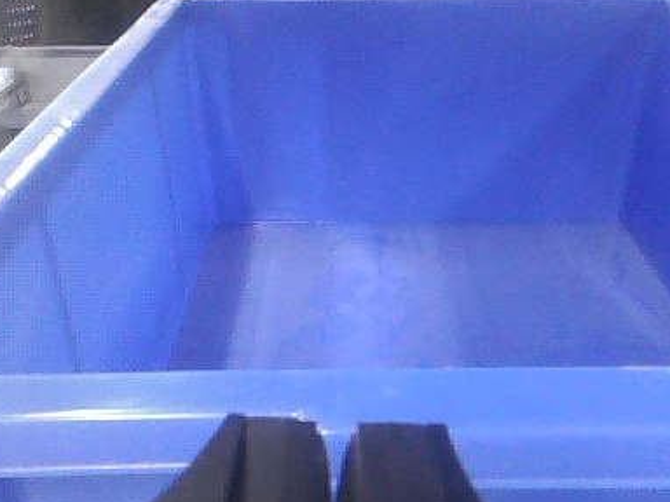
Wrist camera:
Query: How far is it from the surface at (x=416, y=420) over to the surface at (x=382, y=84)? Give it in inches. Just the number.
Result: 17.4
Query: The surface at (x=356, y=168) from the surface at (x=23, y=91), distance? Give it in inches. Just the number.
Result: 23.8
Query: What's the as-the-crow-flies distance from the surface at (x=412, y=391) to the surface at (x=611, y=213)? Give it in inches. Just the number.
Result: 19.5
Query: Is the surface at (x=611, y=213) set back farther from the camera than the surface at (x=416, y=420)?
Result: yes
Query: Need to know the nearer one: the surface at (x=412, y=391) or the surface at (x=356, y=168).
Result: surface at (x=412, y=391)
Query: If I'm looking through this camera, how far away is the surface at (x=23, y=91)? Give it in inches. Just the number.
Result: 41.6
Query: Could you estimate how far the surface at (x=382, y=84) is from the camera? Give it in inches. Just the number.
Result: 23.5
Query: What's the camera depth reading for the surface at (x=421, y=485)? Give it in inches. Just the number.
Result: 3.7
